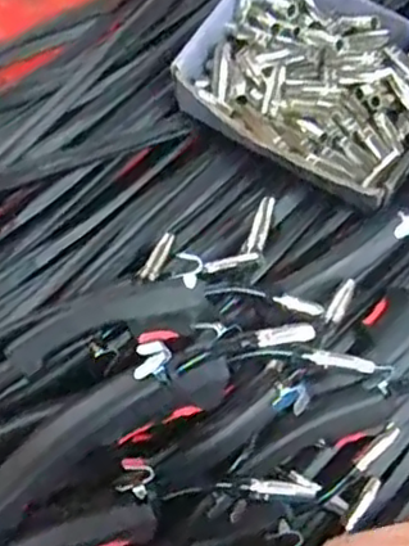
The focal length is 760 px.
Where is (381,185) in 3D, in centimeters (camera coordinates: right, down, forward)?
(16.2, -7.9, 69.3)

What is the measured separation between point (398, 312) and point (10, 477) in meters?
0.360

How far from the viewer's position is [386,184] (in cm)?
69.3

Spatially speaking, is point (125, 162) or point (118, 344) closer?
point (118, 344)

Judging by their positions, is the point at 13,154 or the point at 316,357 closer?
the point at 316,357

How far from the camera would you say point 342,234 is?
727 millimetres

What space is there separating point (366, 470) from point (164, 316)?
228mm

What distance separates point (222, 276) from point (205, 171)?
143 mm

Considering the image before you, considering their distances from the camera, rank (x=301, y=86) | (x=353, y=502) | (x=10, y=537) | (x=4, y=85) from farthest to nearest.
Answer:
(x=4, y=85)
(x=301, y=86)
(x=353, y=502)
(x=10, y=537)

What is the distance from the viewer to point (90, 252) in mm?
775

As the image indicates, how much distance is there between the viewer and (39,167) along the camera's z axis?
0.801 meters

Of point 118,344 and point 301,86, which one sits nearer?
point 118,344

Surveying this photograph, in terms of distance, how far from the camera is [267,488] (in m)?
0.560

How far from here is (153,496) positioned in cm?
54.3

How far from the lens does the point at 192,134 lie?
79.1 cm

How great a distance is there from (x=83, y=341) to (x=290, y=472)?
20.6cm

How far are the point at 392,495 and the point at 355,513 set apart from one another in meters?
0.040

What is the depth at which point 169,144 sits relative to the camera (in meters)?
0.794

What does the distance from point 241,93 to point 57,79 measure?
21.8 centimetres

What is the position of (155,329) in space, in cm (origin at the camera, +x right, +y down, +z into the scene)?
(-4.0, 4.7, 62.8)

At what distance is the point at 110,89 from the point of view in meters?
0.820

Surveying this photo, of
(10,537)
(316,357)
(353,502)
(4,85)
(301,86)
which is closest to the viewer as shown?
(10,537)

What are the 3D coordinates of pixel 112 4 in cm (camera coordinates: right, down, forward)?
(-10.5, -30.6, 90.2)
